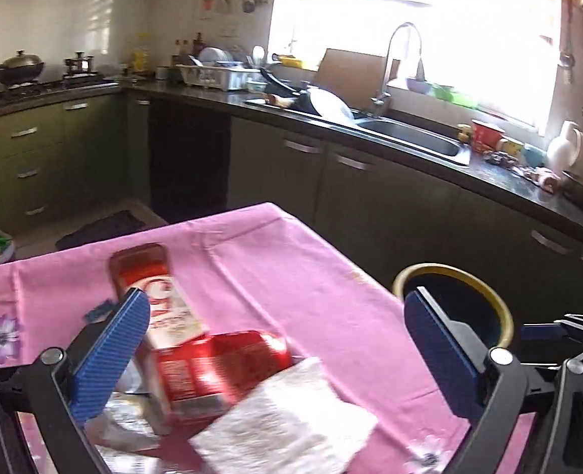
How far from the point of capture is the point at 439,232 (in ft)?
2.600

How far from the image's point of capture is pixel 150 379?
193mm

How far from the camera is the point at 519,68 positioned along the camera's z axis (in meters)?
0.910

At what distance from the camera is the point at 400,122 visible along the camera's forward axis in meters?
1.205

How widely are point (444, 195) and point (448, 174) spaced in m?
0.060

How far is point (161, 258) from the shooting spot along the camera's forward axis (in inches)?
12.68

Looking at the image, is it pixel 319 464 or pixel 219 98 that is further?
pixel 219 98

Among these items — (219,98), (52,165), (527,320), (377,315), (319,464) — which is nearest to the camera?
(319,464)

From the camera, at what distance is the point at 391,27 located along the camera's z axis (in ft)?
3.831

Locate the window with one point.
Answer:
(421, 1)

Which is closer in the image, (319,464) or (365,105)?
(319,464)

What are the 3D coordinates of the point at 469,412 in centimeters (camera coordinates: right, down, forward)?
(4.7, 4.8, 6.3)

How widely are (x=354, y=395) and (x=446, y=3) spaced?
1.512m

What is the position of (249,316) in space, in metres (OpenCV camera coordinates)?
(-0.047, 0.090, 0.339)

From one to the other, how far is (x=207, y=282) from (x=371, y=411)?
24.2 centimetres

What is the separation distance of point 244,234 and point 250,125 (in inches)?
27.40

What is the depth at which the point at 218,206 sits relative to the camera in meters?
1.304

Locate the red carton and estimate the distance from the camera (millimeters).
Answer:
(164,304), 283 millimeters

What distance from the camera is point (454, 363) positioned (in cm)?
7.4
